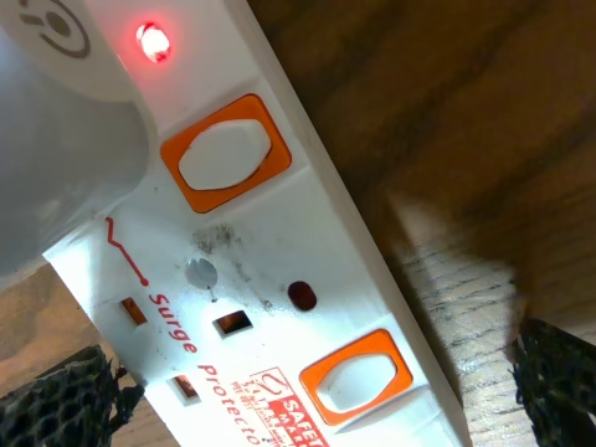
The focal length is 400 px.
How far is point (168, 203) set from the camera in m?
0.077

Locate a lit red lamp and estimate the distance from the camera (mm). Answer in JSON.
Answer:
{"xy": [155, 41], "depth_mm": 69}

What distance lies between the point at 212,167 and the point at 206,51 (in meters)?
0.020

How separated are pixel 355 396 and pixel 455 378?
0.035 metres

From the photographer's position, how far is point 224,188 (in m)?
0.075

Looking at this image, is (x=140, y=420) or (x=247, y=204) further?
(x=140, y=420)

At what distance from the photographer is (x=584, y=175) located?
81 millimetres

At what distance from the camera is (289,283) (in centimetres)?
7.9

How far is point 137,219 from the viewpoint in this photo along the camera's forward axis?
0.080 metres

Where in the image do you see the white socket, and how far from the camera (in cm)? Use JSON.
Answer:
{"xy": [279, 286], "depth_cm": 7.9}

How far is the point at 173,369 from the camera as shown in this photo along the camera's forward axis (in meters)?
0.093

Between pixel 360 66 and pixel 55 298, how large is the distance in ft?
0.386

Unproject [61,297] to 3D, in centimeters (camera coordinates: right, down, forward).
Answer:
(-7.6, 2.4, 12.9)

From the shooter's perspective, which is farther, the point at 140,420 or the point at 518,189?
the point at 140,420

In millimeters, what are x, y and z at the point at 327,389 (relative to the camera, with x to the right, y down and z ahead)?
(6, 35, 84)

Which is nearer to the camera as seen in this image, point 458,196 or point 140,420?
point 458,196

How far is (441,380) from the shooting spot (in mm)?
96

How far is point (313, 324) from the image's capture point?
0.081 m
